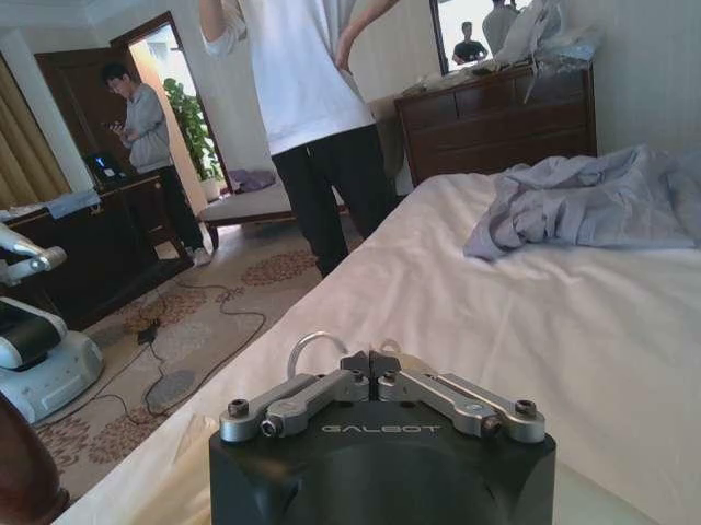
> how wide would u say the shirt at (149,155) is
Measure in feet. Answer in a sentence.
The shirt at (149,155) is approximately 1.0 feet in width.
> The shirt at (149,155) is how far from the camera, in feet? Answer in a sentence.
The shirt at (149,155) has a depth from the camera of 11.2 feet.
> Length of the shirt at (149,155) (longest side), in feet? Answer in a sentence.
End to end, the shirt at (149,155) spans about 2.1 feet.
